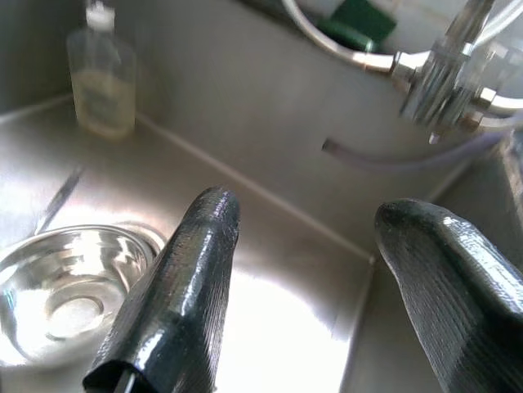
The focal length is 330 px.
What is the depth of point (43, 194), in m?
0.37
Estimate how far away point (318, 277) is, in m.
0.41
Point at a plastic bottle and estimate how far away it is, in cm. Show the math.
Location: (102, 61)
Edge pixels: (71, 74), (135, 67)
Apparent size = sqrt((135 - 71)^2 + (74 - 67)^2) = 64 px
Actual size: about 8.1 cm
Depth = focal length * actual size / apparent size = 330 * 8.1 / 64 = 41.8 cm
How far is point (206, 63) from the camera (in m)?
0.41
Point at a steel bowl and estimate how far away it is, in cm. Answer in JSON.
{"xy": [68, 278], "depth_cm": 32.0}
